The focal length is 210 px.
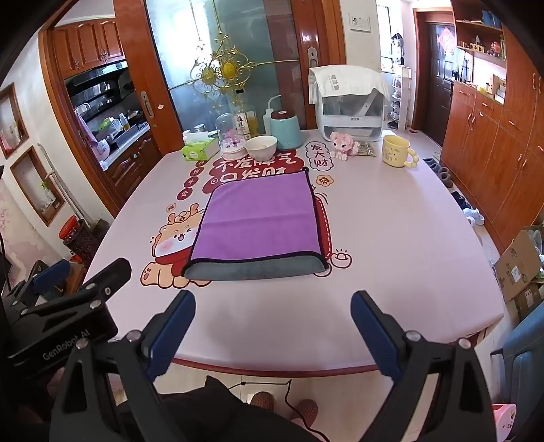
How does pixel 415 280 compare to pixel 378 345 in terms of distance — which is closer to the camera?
pixel 378 345

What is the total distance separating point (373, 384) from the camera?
0.724 metres

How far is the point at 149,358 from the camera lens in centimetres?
6.1

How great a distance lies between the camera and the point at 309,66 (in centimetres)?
63.0

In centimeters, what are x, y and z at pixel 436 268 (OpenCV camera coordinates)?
(34.1, 7.4, 33.0)

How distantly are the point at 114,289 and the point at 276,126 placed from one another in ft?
2.253

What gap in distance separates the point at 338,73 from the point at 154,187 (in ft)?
2.611

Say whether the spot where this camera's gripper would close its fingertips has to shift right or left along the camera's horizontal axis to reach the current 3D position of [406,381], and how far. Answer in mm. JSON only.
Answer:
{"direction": "right", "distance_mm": 45}

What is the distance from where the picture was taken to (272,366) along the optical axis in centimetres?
28.1

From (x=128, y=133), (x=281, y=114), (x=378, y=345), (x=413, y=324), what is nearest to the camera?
(x=378, y=345)

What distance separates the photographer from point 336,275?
0.368 m

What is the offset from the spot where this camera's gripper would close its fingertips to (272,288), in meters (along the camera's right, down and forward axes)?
(-0.002, 0.064, 0.242)

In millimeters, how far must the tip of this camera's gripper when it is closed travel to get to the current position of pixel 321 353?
228

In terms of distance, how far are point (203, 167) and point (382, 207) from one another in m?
0.623

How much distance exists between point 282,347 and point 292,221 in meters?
0.271

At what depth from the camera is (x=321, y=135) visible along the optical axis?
774 millimetres

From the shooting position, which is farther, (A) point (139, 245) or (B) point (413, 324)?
(A) point (139, 245)

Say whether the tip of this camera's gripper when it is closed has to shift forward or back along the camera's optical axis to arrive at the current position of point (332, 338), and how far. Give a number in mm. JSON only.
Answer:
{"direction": "forward", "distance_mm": 166}

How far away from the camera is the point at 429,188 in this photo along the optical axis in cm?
48.6

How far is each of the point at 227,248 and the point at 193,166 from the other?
18.80 inches

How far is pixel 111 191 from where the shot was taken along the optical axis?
117.3 centimetres

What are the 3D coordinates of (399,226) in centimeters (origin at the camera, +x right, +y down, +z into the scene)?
(29.2, -1.5, 41.6)

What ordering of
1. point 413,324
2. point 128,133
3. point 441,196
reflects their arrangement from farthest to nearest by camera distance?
point 128,133, point 441,196, point 413,324

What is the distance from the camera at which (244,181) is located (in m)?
0.604

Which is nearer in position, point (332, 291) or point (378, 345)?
point (378, 345)

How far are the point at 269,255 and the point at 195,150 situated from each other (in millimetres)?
568

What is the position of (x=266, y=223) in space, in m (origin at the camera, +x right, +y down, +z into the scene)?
(-0.016, -0.023, 0.476)
